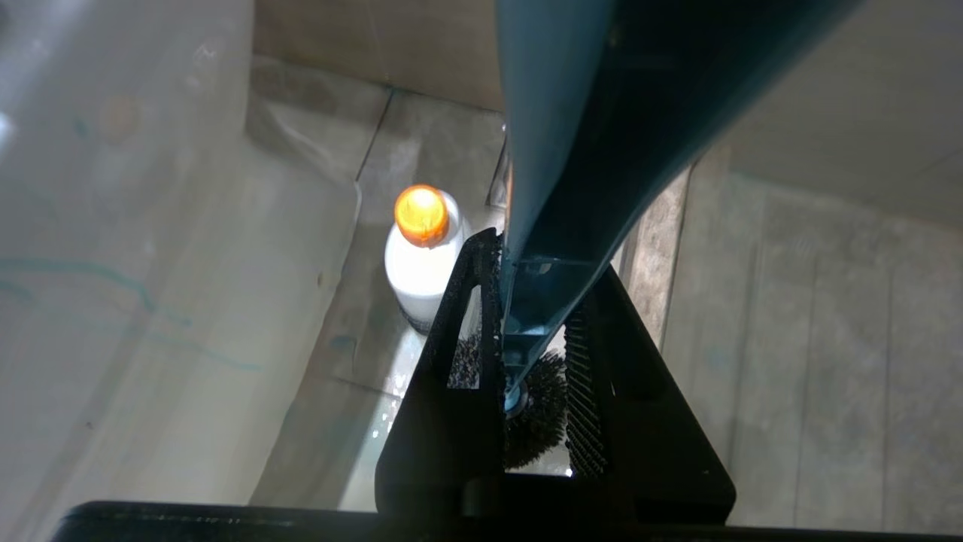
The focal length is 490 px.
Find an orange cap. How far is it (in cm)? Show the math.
Location: (419, 208)
Edges: (394, 216), (448, 216)
Apparent size = 448 − 394 = 54 px
Real size ≈ 3.3 cm
Depth = focal length × real size ÷ apparent size = 490 × 3.3 ÷ 54 = 29.9 cm
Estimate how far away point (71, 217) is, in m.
0.18
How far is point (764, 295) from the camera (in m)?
0.54
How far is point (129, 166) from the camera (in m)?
0.20
